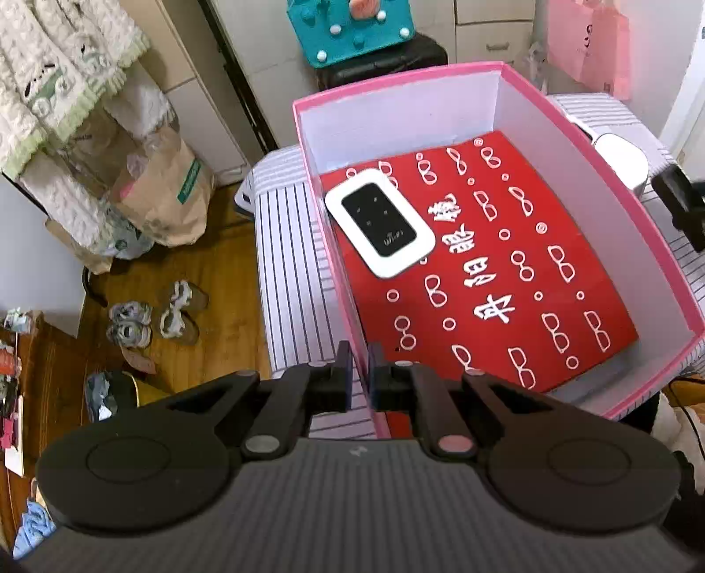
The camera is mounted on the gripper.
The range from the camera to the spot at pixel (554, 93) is 93.9 centimeters.
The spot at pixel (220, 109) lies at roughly 103.9 centimeters from the camera.
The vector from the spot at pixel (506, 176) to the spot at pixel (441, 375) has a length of 19.7 centimeters.
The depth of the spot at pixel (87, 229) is 63.7 centimeters.
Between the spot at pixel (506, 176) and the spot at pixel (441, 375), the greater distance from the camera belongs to the spot at pixel (506, 176).
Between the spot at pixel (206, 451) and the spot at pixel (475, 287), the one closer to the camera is the spot at pixel (206, 451).
